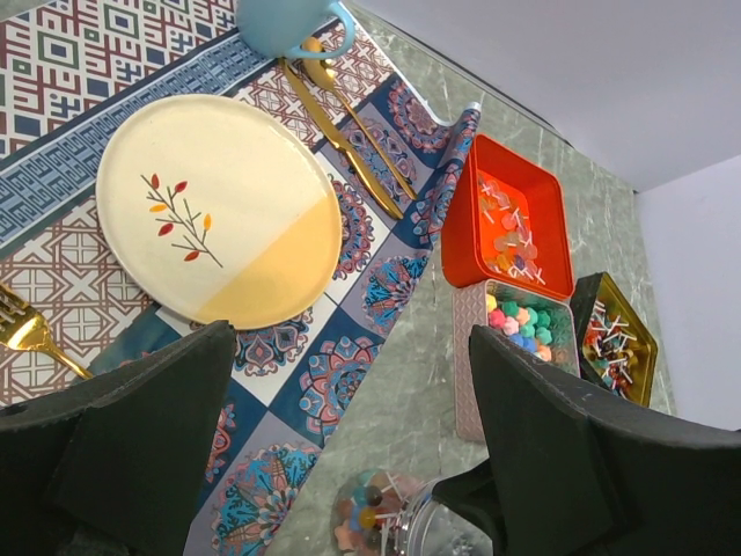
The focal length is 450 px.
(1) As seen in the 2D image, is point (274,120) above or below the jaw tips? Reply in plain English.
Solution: In the 2D image, point (274,120) is above the jaw tips.
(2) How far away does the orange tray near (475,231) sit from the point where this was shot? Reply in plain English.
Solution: Around 512 mm.
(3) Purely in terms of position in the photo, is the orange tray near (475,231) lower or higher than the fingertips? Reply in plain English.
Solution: The orange tray near (475,231) is higher in the photo.
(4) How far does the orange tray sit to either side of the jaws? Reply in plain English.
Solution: I'd say 122 mm to the right.
